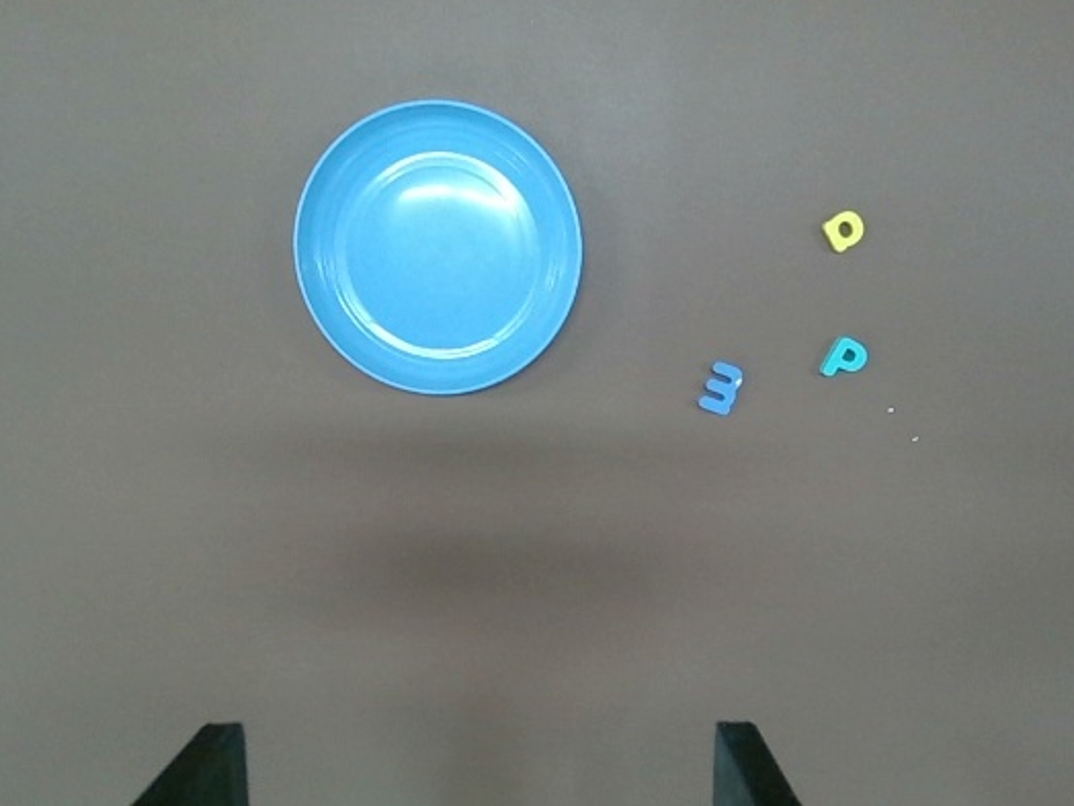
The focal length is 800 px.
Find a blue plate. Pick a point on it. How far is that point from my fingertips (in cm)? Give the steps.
Where the fingertips would meet: at (483, 740), depth ≈ 16.4 cm
Blue plate: at (437, 230), depth ≈ 56.2 cm
Ahead = object depth - fingertip depth = 56.2 - 16.4 = 39.8 cm
Right of the fingertips ≈ -5.7 cm
Down from the fingertips ≈ -21.0 cm
Total distance = √(ahead² + right² + down²) = √(39.8² + (-5.7)² + (-21.0)²) = 45.4 cm
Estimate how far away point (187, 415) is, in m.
0.595
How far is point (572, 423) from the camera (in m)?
0.599
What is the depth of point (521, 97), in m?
0.545
